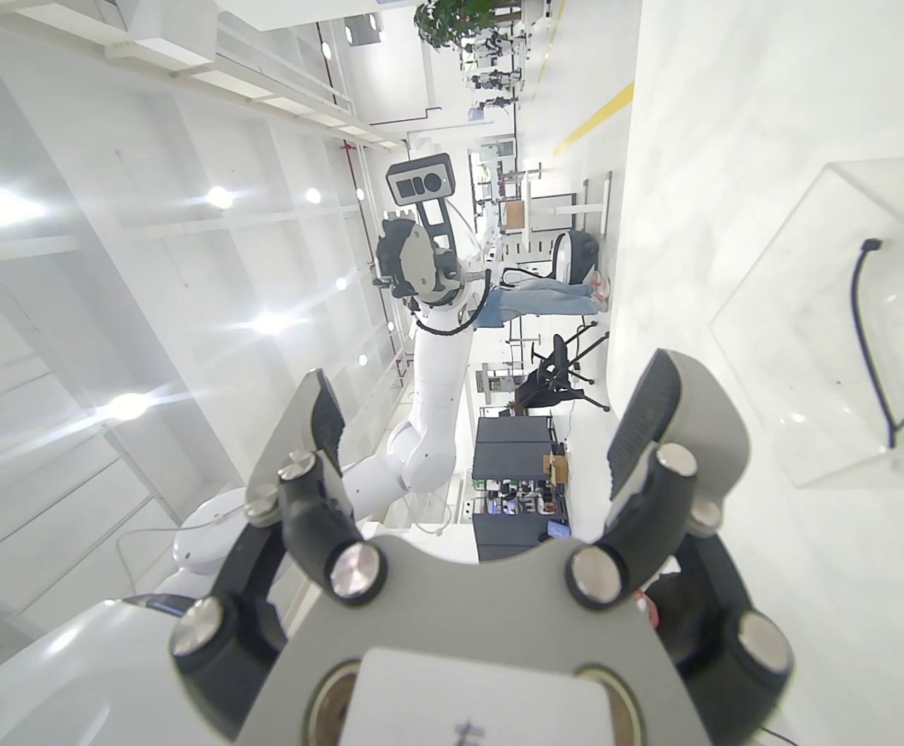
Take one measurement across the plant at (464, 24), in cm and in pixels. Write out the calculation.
Actual size ≈ 108.6 cm
Edge pixels: (415, 24), (494, 24)
Size in the image = 494 - 415 = 79 px
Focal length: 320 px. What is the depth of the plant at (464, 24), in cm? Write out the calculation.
Distance from the camera = focal length * actual size / size in the image = 320 * 108.6 / 79 = 439.9 cm
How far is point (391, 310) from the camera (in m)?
7.172
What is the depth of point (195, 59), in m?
3.557
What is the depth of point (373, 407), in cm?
650.1
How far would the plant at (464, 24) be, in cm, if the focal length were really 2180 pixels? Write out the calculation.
Distance from the camera = focal length * actual size / size in the image = 2180 * 108.6 / 79 = 2996.8 cm
